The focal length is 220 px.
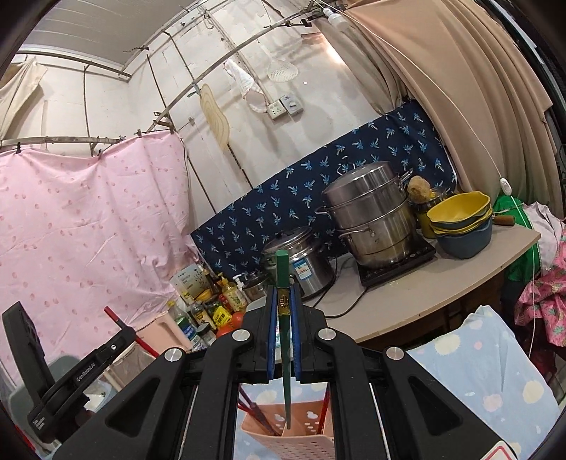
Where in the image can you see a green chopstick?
[282, 276]

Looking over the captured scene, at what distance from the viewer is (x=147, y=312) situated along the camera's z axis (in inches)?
31.08

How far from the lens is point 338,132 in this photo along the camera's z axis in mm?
1021

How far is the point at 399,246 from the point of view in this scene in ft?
2.102

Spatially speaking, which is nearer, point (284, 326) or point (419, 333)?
point (284, 326)

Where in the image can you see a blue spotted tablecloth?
(495, 375)

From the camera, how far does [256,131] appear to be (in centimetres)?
111.0

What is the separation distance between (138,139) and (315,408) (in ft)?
4.506

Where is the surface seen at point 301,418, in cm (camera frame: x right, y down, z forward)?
(2.8, 28.9, 26.3)

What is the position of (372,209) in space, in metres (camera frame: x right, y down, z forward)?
(0.265, -0.085, 0.621)

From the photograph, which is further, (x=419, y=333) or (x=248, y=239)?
(x=248, y=239)

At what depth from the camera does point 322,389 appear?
409 mm

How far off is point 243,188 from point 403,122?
2.990 feet

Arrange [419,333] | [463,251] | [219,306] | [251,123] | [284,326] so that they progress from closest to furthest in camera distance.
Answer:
[284,326] < [463,251] < [419,333] < [219,306] < [251,123]

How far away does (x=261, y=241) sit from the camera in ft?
3.814

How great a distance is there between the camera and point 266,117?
3.536 feet

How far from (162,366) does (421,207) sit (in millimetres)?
890

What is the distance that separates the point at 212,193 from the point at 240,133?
394mm

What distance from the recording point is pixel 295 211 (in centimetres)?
106.1
